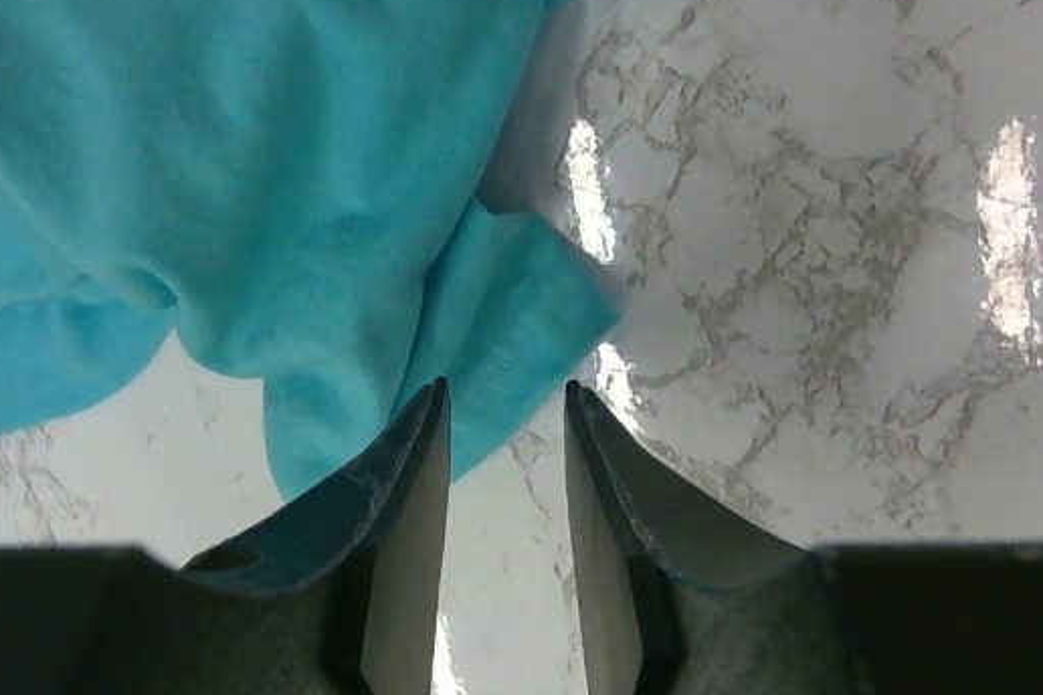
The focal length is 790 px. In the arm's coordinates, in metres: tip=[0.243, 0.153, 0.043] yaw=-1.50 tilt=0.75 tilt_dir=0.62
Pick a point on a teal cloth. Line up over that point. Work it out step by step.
Teal cloth: pixel (199, 61)
Going straight down, the gripper lands at: (557, 365)
Gap right in the picture ≈ -0.051 m
Gap up in the picture ≈ 0.063 m
Picture right, in the arm's axes = (cos(yaw), sin(yaw)) = (cos(-1.50), sin(-1.50)) = (0.071, -0.997)
Picture up, in the arm's axes = (-sin(yaw), cos(yaw)) = (0.997, 0.071)
Move = gap right × picture right + gap up × picture up = -0.051 × (0.071, -0.997) + 0.063 × (0.997, 0.071) = (0.059, 0.055) m
Target = tip + move = (0.243, 0.153) + (0.059, 0.055) = (0.302, 0.208) m
Distance to move = √(0.059² + 0.055²) = 0.081 m
Lined up before the move (within 0.02 m)? 0.081 ≥ 0.02, so no
